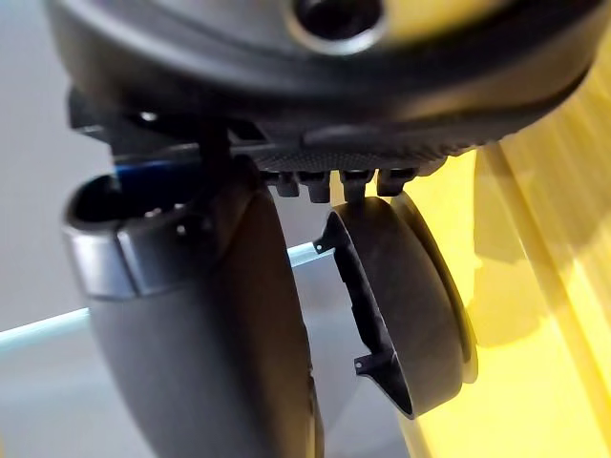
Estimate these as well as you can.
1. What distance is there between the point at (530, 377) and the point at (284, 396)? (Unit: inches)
4.2 inches
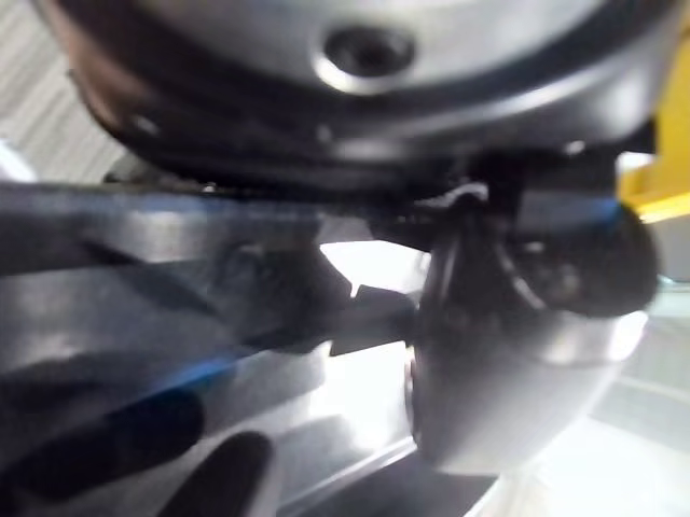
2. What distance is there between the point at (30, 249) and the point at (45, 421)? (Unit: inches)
1.5 inches
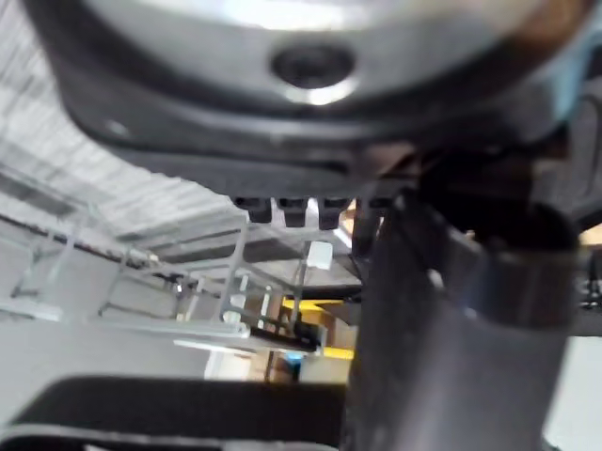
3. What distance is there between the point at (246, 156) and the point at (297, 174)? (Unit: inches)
0.5 inches
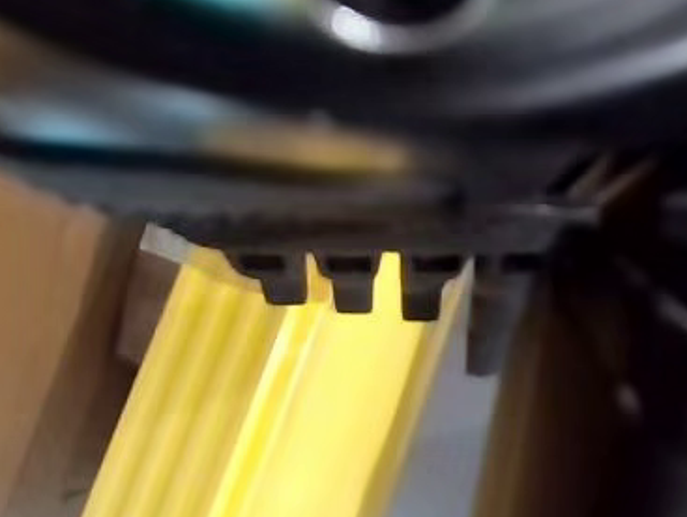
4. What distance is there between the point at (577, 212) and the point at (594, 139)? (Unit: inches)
0.4 inches
